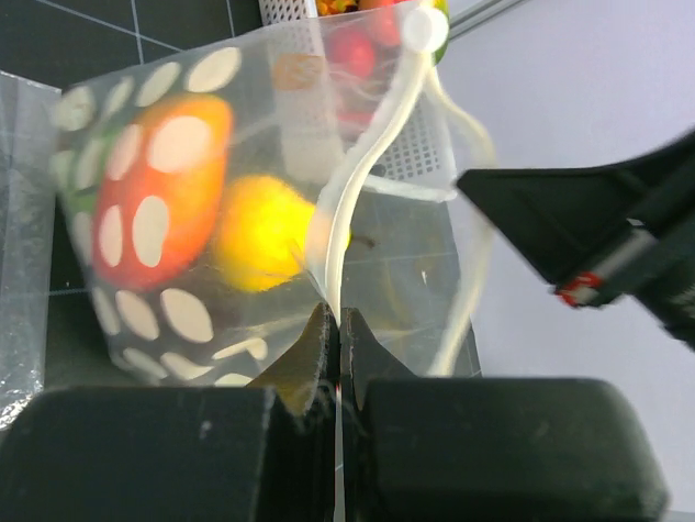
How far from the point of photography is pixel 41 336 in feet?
0.891

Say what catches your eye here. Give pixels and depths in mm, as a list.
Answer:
- zipper (358,174): 139 mm

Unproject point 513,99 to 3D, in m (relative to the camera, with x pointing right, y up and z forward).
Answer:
(0.298, 0.290, 0.770)

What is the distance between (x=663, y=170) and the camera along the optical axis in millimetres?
194

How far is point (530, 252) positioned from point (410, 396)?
219 mm

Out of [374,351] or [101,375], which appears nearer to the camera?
[374,351]

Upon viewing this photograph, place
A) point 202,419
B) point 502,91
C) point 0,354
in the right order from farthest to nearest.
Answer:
point 502,91 → point 0,354 → point 202,419

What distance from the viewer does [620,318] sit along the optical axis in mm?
688

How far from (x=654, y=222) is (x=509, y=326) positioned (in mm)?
645

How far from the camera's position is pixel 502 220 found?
0.239m

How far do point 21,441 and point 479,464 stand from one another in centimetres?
3.4

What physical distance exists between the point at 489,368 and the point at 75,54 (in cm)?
78.2

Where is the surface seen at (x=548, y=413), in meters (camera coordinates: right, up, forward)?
(0.015, -0.012, 0.033)

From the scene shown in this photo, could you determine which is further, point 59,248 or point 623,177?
point 59,248

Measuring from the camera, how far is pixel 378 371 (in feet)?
0.288

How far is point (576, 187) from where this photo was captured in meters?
0.217

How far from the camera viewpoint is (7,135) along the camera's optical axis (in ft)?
0.912

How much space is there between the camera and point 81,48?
329mm
